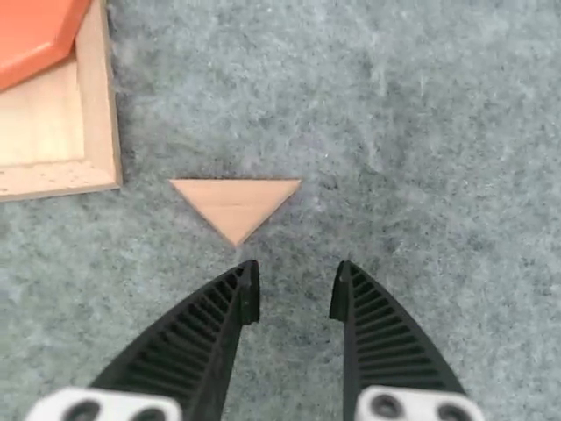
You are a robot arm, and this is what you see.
I'd like the distance from the camera to the plain wooden triangle at pixel x=235, y=202. Use centimeters.
Around 14.6 cm.
Tell me how far into the scene point x=316, y=388 sits, measured from the camera. Use centimeters.
Around 14.6 cm.
Range to point x=422, y=87? Use centimeters.
Around 17.4 cm.
checking depth order, point x=443, y=231 or point x=33, y=405 nearer the camera?
Point x=33, y=405.
